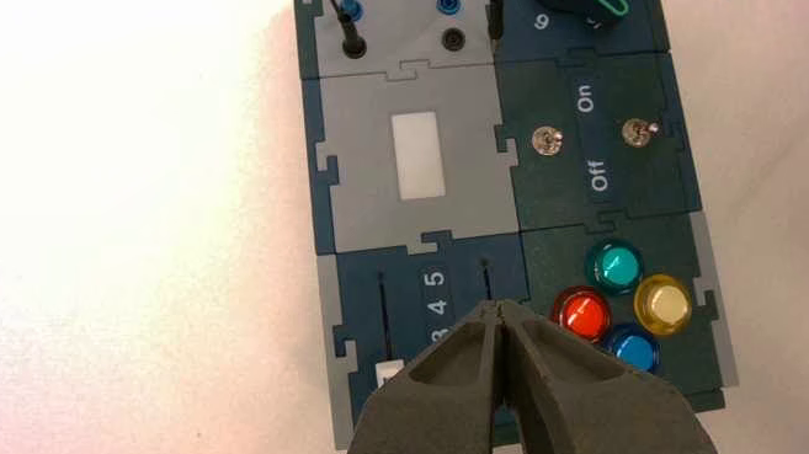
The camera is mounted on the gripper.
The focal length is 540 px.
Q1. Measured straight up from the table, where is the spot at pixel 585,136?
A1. 8.6 cm

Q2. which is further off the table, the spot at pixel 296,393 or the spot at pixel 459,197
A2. the spot at pixel 459,197

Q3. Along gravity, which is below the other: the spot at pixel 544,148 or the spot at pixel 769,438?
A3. the spot at pixel 769,438

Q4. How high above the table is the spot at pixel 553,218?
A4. 8.6 cm

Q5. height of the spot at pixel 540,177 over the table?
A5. 8.6 cm

